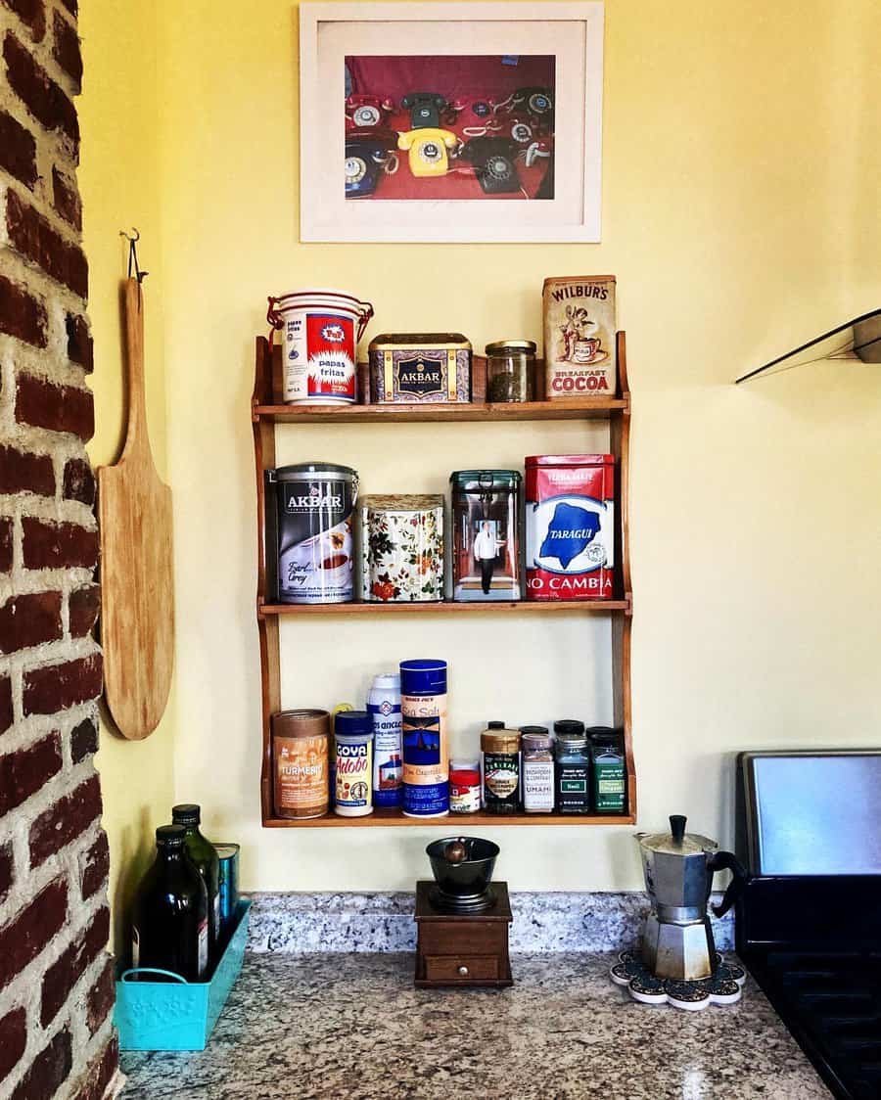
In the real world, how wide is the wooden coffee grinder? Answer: roughly 11 centimeters
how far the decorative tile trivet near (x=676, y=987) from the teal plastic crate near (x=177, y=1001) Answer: roughly 56 centimeters
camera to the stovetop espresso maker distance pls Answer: roughly 145 centimeters
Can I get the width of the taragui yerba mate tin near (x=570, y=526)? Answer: roughly 10 centimeters
